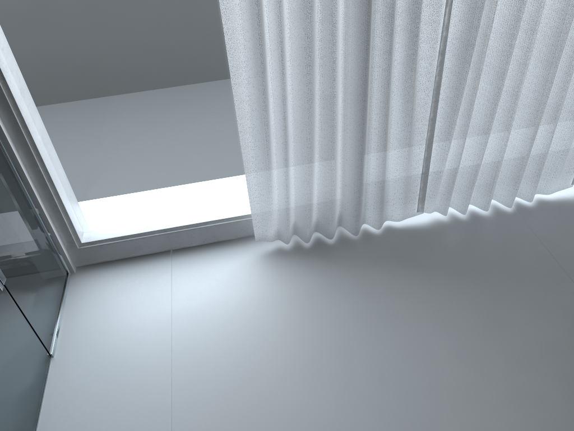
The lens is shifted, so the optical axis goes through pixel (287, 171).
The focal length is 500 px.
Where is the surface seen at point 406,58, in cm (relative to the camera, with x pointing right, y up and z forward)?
(34, 32, 141)

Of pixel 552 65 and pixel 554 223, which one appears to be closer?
pixel 552 65

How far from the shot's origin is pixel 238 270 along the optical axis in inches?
67.9

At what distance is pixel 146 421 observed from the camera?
4.38ft

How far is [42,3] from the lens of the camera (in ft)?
4.19

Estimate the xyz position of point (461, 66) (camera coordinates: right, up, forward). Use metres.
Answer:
(0.51, 0.31, 1.45)

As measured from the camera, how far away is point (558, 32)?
144 cm

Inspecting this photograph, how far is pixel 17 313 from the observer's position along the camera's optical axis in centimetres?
134

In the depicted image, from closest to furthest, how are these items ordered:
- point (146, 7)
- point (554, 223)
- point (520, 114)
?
point (146, 7), point (520, 114), point (554, 223)

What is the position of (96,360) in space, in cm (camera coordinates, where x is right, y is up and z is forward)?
(-57, -57, 149)

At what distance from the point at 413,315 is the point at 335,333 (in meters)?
0.25

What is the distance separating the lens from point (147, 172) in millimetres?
1653

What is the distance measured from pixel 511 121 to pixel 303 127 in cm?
70

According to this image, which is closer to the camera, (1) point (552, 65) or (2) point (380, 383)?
(2) point (380, 383)

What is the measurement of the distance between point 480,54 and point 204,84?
824mm

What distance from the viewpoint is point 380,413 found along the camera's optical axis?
1.31 m

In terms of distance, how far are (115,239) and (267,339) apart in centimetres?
65

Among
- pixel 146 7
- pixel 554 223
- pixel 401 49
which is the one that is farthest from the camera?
pixel 554 223

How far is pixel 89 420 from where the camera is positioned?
135cm

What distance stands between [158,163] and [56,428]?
2.64ft

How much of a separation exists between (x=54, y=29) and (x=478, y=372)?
1.49 metres

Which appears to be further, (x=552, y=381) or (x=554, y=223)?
(x=554, y=223)

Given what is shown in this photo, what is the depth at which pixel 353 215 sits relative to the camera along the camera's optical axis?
175 centimetres
